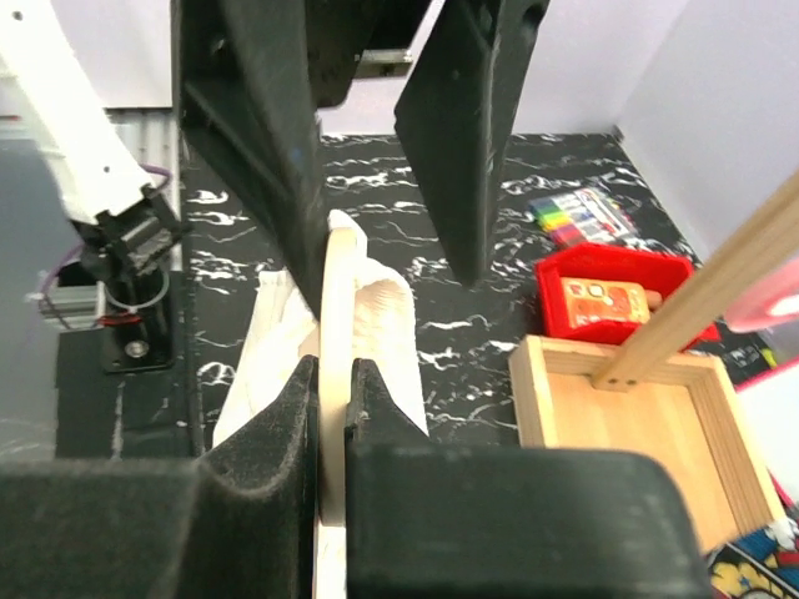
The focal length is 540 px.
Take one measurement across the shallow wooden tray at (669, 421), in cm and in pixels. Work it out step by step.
Real size ≈ 28.0 cm
Opposite edges: (521, 344), (774, 491)
Size in pixels = √((774 − 521)² + (491 − 344)²) = 293 px
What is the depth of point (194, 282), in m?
0.617
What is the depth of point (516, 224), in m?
0.758
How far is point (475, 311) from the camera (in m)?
0.658
